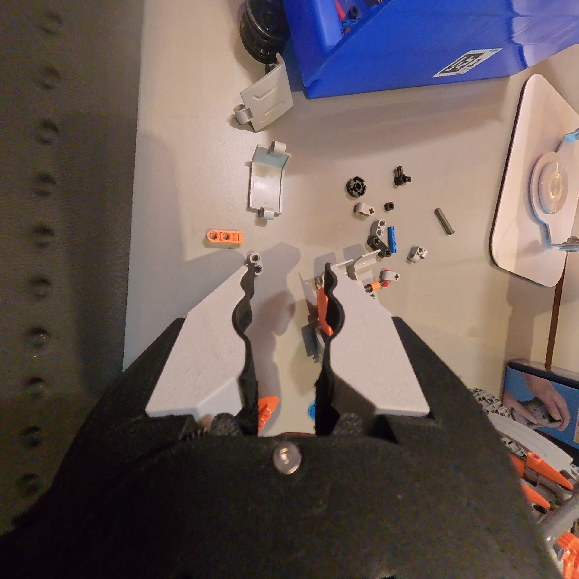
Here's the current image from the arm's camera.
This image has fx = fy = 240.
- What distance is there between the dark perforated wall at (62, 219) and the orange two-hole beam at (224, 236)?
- They're about 8.0 centimeters apart.
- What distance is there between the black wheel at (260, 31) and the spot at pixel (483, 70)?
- They're about 21.3 centimeters apart.
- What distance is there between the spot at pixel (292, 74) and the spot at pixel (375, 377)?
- They're about 20.9 centimeters apart.
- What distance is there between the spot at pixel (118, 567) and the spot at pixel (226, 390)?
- They're about 3.4 centimeters apart.
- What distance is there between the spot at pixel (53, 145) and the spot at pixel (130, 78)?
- They're about 5.4 centimeters apart.
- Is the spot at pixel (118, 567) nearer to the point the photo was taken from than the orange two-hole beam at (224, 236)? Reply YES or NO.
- YES
